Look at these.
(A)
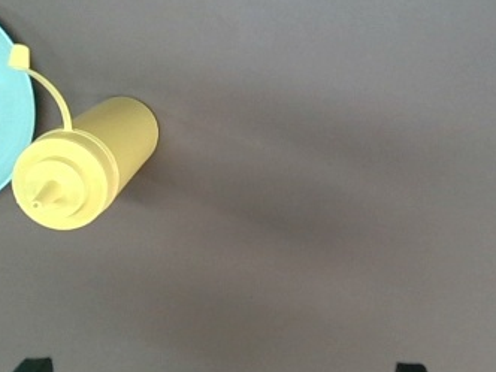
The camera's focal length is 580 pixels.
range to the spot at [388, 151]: 52 cm
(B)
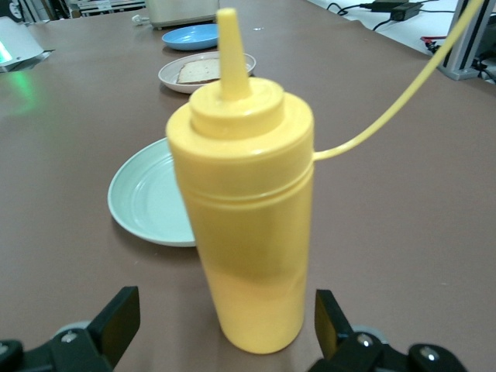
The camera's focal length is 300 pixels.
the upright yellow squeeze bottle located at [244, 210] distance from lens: 11 cm
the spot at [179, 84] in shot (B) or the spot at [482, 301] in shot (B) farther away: the spot at [179, 84] in shot (B)
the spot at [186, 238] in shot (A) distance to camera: 55 cm
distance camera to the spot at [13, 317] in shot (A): 59 cm
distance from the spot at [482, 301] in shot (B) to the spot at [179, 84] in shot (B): 53 cm
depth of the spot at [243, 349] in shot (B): 20 cm
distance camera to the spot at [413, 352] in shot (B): 10 cm
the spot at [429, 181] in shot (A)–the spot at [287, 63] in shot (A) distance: 17 cm
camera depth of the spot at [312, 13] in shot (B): 104 cm
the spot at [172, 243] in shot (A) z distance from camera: 56 cm
